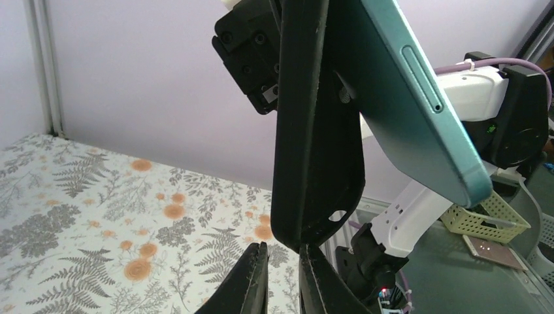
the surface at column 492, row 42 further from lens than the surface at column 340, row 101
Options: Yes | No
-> Yes
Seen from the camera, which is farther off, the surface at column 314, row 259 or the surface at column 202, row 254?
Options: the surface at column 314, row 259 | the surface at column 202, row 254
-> the surface at column 202, row 254
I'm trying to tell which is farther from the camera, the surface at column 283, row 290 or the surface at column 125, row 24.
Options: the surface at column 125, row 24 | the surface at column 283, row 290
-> the surface at column 125, row 24
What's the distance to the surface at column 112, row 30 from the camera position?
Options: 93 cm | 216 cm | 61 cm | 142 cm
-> 61 cm
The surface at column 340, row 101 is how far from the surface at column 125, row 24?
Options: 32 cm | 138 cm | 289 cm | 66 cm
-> 66 cm
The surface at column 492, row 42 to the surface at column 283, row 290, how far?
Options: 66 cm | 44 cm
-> 66 cm
